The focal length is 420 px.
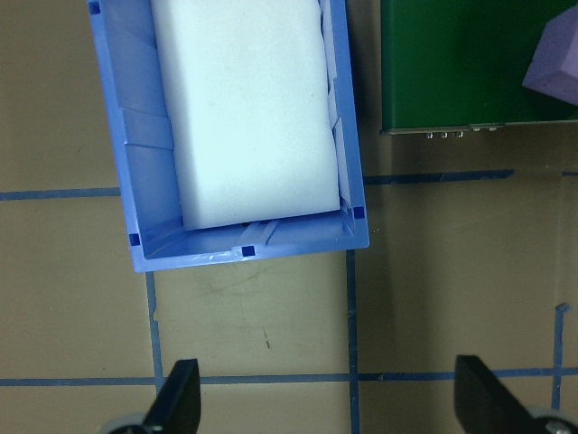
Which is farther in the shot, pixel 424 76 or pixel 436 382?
pixel 436 382

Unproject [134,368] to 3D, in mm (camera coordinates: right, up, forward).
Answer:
(-207, -197, 545)

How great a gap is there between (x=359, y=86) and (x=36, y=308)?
49.4 centimetres

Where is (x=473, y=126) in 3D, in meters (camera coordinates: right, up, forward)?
(0.176, 0.089, 0.407)

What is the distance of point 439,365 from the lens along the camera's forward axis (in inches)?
20.24

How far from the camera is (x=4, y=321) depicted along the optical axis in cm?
54.9

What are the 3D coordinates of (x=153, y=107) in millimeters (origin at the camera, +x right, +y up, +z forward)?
(-141, 111, 422)

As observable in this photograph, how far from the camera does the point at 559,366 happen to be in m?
0.50

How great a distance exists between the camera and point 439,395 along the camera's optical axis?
1.704ft

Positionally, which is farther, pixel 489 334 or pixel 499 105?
pixel 489 334

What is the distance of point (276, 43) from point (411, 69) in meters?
0.14

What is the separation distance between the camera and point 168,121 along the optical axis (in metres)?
0.45

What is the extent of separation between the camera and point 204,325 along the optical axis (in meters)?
0.53

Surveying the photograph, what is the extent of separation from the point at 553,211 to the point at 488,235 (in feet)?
0.25

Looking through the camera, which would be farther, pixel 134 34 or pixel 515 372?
pixel 515 372

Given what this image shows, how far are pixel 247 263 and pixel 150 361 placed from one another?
18.5cm

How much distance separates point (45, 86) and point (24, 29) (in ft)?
0.23

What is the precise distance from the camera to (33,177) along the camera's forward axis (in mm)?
518

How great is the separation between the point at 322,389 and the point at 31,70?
0.53 metres

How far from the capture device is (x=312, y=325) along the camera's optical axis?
0.52 meters

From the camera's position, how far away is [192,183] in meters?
0.46
